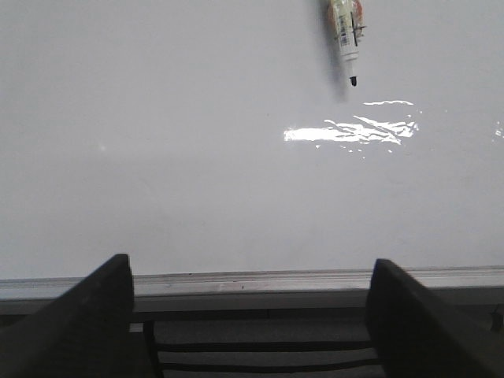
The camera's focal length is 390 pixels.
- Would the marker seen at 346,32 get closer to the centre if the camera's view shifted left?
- no
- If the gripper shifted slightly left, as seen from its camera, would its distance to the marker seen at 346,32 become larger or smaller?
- larger
